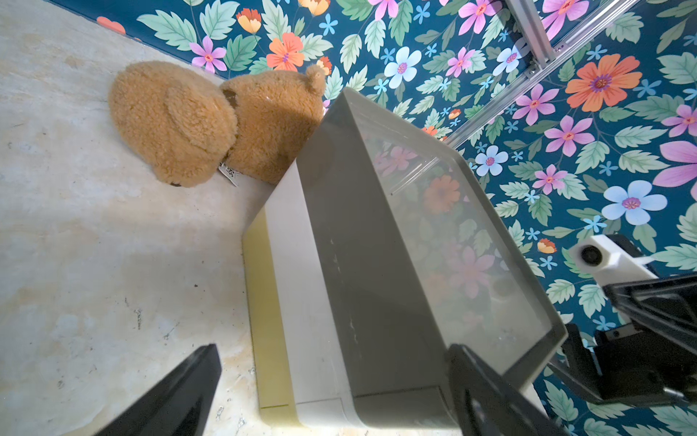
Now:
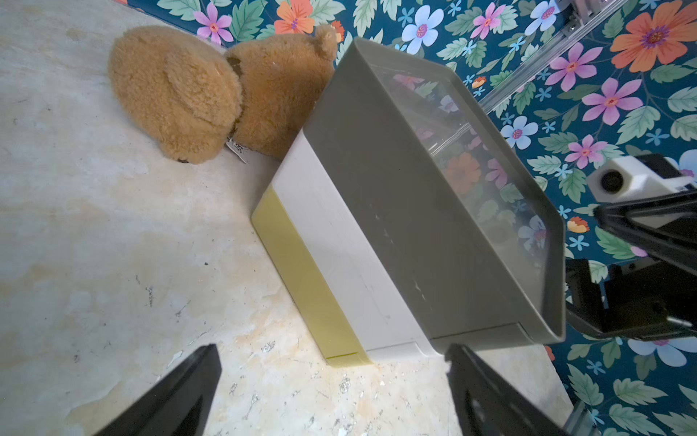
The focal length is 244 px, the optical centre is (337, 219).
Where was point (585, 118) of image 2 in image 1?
[547, 149]
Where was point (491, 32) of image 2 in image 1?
[464, 71]
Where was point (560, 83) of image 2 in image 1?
[525, 118]
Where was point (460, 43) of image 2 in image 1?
[437, 80]
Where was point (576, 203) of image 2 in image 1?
[544, 225]
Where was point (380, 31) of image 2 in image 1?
[365, 66]
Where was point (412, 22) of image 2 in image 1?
[393, 60]
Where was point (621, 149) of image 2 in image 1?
[579, 178]
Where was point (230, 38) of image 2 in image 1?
[223, 68]
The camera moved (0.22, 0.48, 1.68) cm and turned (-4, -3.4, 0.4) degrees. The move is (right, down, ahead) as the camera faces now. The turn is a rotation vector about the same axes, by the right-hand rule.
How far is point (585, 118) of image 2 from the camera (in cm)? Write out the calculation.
Match in image 1: (547, 149)
Lens distortion: small
Corrected for the turn = (547, 149) rotated by (4, 3.4, -0.4) degrees = (579, 124)
Shift in x = 579 - 585 = -6 px, too small to triangulate
Depth by eye ≈ 58.5 cm
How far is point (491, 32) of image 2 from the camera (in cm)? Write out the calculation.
Match in image 1: (464, 71)
Lens distortion: small, but non-square pixels can throw off triangulation
Depth by eye ≈ 56.6 cm
